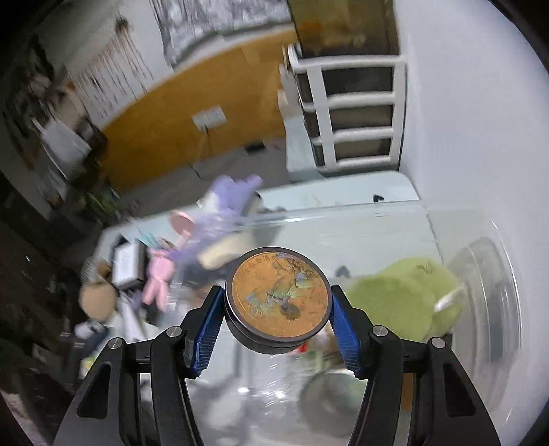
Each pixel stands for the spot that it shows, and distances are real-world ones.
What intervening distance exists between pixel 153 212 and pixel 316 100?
3.371ft

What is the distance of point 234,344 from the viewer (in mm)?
367

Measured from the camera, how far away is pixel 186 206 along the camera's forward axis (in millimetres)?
953

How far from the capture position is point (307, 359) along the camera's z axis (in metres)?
0.263

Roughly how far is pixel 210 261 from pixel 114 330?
50.9 centimetres

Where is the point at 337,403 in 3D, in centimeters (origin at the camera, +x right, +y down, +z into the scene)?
(6.5, 18.1, 16.7)

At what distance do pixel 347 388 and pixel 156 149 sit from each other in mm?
1373

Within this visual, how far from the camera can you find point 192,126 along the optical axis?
94.9cm

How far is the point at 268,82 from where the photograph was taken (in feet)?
2.494

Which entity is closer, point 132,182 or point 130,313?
point 130,313

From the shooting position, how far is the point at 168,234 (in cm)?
58.1

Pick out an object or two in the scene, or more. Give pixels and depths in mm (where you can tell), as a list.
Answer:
- green plush toy (401, 298): 163 mm
- clear plastic container (343, 219)
- pink plush (158, 274): 427 mm
- tan round toy (97, 298)
- orange picture lid (279, 294): 104 mm
- purple plush (230, 199): 399 mm

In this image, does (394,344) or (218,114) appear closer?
(394,344)

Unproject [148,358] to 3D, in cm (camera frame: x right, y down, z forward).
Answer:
(-5.0, 4.8, 6.1)

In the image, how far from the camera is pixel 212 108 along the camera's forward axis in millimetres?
871

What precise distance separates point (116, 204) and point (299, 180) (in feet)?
5.044

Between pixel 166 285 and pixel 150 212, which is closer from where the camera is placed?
pixel 166 285

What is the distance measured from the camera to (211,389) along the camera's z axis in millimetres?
325
